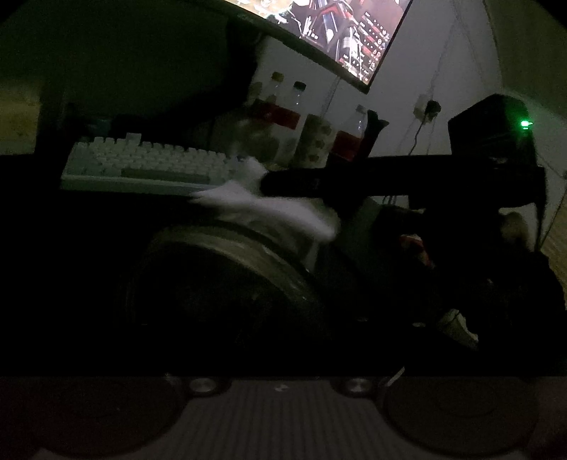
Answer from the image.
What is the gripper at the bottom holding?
Nothing that can be seen

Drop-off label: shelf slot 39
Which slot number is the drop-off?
Slot 39

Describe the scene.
A very dark workspace has a light-coloured keyboard at the back left, a few bottles beside it, and part of a bright screen above. A black robot arm with a small green light reaches in from the right, near a blurry white item. A large, dim rounded shape fills the middle, with dark gripper parts along the bottom.

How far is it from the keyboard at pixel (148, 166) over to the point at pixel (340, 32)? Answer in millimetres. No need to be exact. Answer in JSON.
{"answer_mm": 376}

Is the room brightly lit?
No, it's very dark

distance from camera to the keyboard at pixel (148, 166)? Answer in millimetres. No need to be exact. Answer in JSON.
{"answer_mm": 300}

